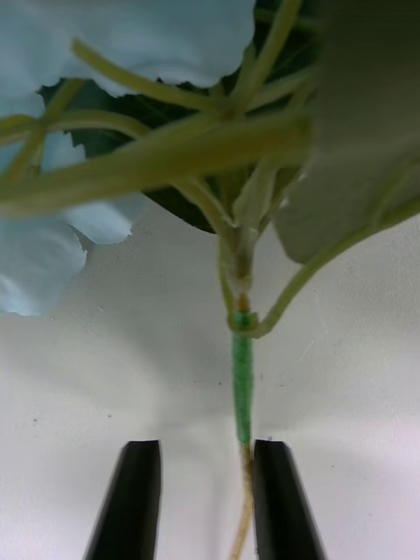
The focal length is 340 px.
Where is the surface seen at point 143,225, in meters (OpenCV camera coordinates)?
(-0.017, -0.014, 0.090)

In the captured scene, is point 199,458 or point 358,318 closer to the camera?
point 358,318

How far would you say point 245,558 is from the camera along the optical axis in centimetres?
14.7

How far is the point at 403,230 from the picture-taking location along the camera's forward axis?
0.291ft

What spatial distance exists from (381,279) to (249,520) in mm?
110

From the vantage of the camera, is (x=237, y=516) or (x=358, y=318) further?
(x=237, y=516)

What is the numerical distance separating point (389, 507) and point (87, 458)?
11.8 cm

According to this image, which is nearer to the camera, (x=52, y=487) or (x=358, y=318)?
(x=358, y=318)

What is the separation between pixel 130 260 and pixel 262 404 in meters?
0.064

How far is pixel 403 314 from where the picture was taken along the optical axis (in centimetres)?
10.0

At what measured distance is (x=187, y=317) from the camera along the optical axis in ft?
0.333

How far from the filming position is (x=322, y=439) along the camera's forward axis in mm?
120

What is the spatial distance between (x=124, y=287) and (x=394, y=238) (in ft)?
0.244

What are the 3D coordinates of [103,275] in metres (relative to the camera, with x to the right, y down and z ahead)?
(-0.029, -0.001, 0.097)

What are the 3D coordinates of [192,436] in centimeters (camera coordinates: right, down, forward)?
(-0.6, 5.5, 12.0)

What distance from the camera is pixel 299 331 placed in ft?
0.337

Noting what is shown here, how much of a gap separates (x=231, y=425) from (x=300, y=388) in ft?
0.090

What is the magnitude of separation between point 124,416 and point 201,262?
0.063m

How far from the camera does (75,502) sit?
5.32 inches

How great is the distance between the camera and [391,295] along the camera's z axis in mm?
98

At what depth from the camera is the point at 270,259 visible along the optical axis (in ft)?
0.296
